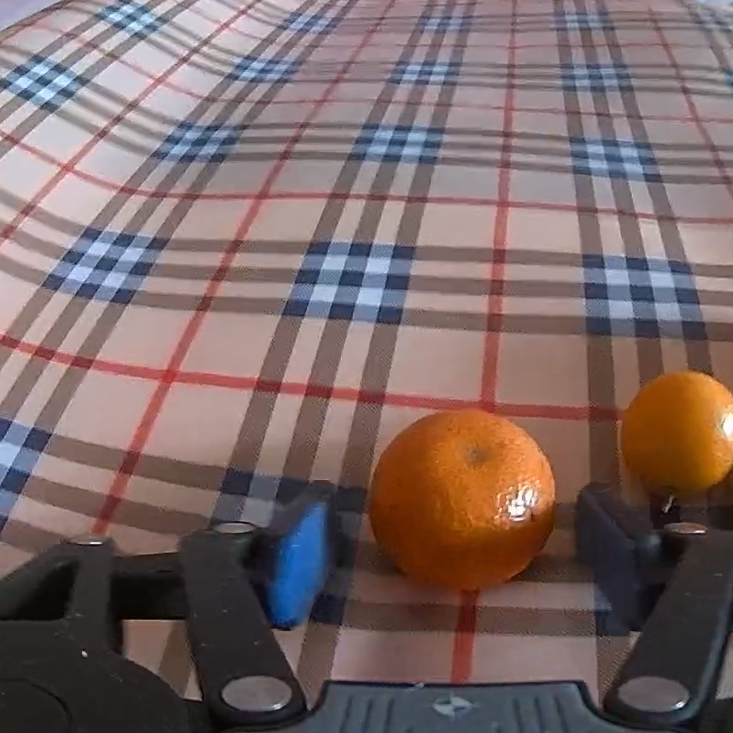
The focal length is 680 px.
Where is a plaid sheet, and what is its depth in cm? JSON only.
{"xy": [246, 211], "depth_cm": 26.0}
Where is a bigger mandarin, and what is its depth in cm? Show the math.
Pixel: (463, 495)
Opposite edges: (368, 499), (554, 499)
Apparent size = 554 - 368 = 186 px
Real size ≈ 4.1 cm
Distance = focal length × real size / apparent size = 680 × 4.1 / 186 = 15.0 cm
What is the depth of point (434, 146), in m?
0.299
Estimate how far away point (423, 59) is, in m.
0.393
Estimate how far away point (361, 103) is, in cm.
33.7
